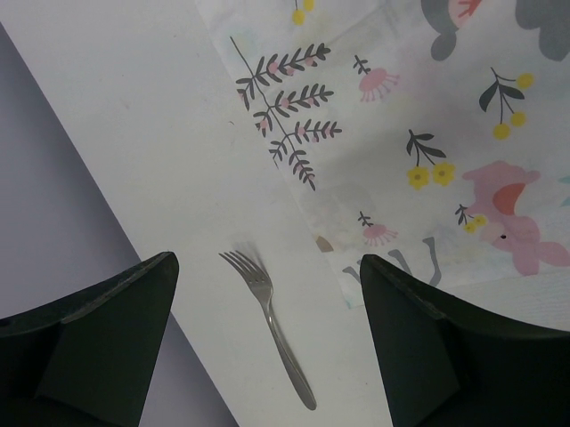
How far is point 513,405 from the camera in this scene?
57mm

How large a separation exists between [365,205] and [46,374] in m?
0.205

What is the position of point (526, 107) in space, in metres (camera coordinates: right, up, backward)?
(0.127, 0.058, -0.178)

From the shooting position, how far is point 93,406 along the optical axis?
0.085 meters

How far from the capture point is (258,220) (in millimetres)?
288

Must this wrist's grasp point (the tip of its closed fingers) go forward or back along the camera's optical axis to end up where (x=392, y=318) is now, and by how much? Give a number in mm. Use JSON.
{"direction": "back", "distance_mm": 41}

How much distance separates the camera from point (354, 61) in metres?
0.207

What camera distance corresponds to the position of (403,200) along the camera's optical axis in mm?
227

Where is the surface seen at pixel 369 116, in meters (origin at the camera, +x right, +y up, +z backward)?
(0.054, 0.064, -0.216)

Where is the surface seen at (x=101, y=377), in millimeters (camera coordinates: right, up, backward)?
(-46, -41, -88)

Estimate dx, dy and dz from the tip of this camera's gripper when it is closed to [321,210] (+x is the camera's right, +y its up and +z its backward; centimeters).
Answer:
(3.5, 2.4, -10.9)

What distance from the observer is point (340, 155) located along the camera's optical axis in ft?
0.768

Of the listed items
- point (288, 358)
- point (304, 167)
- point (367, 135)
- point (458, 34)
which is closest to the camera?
point (458, 34)

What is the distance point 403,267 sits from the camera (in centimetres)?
24.6

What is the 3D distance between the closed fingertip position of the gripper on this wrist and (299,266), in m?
0.142

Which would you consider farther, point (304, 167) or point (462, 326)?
point (304, 167)

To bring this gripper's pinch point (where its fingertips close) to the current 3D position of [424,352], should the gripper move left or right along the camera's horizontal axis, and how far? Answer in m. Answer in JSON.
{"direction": "right", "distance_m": 0.041}

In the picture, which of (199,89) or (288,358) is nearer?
(199,89)

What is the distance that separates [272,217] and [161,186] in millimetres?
117

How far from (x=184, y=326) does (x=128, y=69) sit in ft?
0.888

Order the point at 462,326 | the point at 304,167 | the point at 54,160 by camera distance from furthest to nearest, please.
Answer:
1. the point at 54,160
2. the point at 304,167
3. the point at 462,326

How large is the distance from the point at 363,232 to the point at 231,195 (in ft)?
0.371

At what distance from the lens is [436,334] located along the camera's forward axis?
0.078 meters

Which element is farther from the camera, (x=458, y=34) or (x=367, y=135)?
(x=367, y=135)

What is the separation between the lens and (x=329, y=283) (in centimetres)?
28.1

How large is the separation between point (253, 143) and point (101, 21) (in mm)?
165

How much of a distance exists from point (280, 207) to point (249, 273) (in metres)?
0.077
